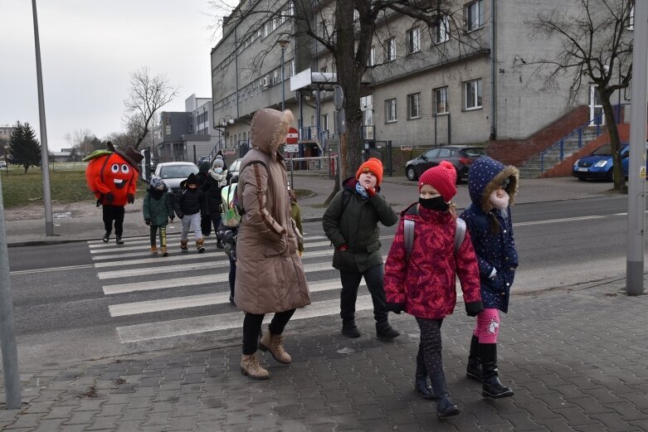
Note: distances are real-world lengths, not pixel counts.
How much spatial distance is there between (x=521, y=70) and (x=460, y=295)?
22.9 meters

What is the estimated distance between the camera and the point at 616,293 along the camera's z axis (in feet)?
23.5

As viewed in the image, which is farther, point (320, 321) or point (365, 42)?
point (365, 42)

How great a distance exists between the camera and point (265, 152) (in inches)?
185

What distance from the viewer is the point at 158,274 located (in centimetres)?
959

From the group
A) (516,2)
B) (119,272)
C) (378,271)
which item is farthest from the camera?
(516,2)

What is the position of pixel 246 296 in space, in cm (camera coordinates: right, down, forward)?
(-58, 60, 460)

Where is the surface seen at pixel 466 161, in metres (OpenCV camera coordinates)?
(5.50, -2.11, 23.89)

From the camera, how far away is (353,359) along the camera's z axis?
5.16m

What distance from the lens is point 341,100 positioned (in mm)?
15438

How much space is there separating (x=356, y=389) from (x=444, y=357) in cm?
99

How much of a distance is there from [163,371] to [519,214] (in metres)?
12.9

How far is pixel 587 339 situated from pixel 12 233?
15157mm

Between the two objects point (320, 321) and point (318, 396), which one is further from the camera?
point (320, 321)

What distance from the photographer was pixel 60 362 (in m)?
5.45

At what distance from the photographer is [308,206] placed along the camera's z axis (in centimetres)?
1981

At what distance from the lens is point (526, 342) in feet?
17.7

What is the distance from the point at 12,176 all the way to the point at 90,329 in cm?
4784

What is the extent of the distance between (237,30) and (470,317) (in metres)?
56.5

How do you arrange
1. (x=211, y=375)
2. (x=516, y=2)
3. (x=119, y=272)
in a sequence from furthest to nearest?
1. (x=516, y=2)
2. (x=119, y=272)
3. (x=211, y=375)

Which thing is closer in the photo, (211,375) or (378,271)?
(211,375)

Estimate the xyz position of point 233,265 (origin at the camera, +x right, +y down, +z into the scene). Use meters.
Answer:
(-1.00, 0.55, 6.83)

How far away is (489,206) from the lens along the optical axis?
4156 mm
